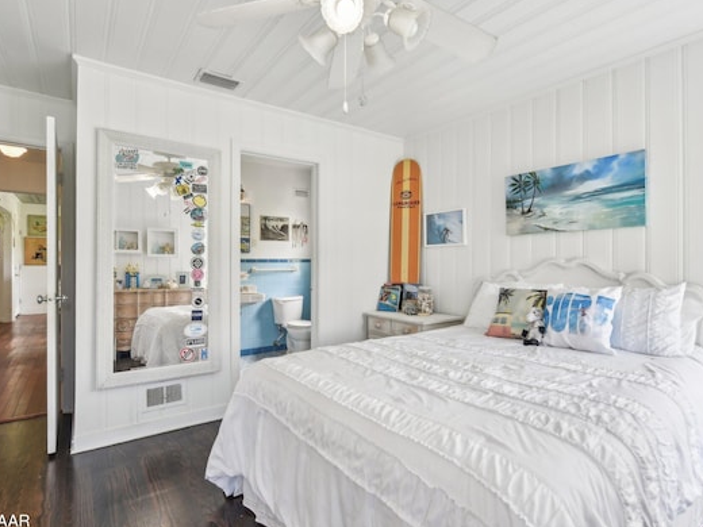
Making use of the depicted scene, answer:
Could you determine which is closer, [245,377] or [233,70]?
[245,377]

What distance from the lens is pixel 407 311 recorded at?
386 cm

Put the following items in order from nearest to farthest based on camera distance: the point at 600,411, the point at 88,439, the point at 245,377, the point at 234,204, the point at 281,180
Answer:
1. the point at 600,411
2. the point at 245,377
3. the point at 88,439
4. the point at 234,204
5. the point at 281,180

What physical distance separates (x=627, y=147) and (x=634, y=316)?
113 centimetres

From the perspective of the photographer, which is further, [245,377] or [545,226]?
[545,226]

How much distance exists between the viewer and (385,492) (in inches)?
47.0

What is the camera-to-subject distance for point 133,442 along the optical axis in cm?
280

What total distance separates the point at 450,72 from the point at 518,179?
101 centimetres

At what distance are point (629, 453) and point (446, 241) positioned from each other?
111 inches

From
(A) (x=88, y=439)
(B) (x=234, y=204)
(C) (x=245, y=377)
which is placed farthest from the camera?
(B) (x=234, y=204)

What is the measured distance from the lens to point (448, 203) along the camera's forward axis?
3884 mm

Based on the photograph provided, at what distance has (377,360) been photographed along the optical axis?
6.74 feet

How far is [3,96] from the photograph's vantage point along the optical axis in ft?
10.0

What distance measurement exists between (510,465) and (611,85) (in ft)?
8.98

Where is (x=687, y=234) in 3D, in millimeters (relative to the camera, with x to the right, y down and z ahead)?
(1959, -170, 2428)

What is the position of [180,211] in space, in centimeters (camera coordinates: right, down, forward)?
(-124, -38, 304)

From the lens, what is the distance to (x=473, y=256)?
364 cm

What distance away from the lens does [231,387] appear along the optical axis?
10.7 feet

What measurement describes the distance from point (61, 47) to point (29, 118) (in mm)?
989

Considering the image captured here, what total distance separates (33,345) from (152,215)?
14.4 feet

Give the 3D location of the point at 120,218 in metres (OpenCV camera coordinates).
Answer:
(-1.56, -0.31, 2.83)

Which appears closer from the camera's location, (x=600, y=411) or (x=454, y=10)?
(x=600, y=411)

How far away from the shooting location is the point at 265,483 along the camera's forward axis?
1813mm
